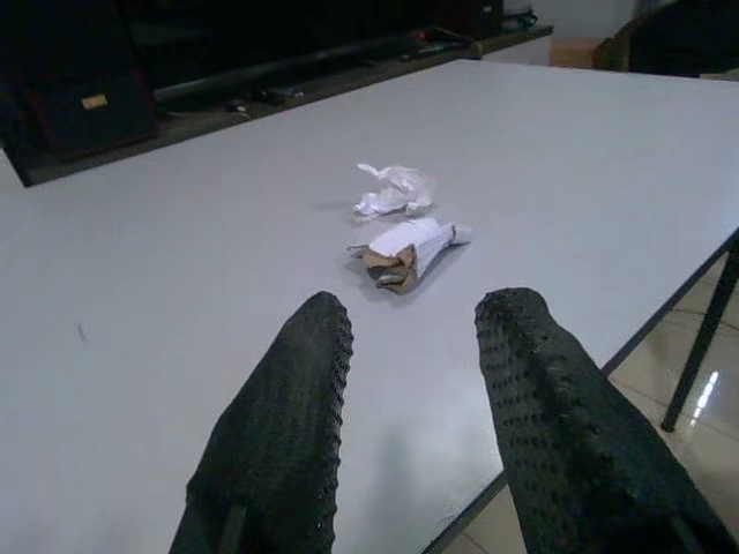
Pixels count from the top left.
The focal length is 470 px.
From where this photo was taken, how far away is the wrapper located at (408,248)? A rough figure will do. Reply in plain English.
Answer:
The distance between the lens and the wrapper located at (408,248) is 33cm.
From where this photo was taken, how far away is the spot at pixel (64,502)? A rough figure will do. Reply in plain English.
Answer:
The distance between the lens and the spot at pixel (64,502) is 22cm.
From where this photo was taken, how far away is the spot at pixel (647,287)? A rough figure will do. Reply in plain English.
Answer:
The distance between the lens and the spot at pixel (647,287) is 33cm.
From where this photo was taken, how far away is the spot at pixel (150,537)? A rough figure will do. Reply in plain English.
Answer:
The distance between the lens and the spot at pixel (150,537) is 20cm.
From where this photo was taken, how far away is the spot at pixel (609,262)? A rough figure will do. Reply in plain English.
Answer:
The distance between the lens and the spot at pixel (609,262) is 36cm.
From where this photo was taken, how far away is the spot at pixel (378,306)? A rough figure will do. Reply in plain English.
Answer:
The distance between the lens and the spot at pixel (378,306) is 33cm.
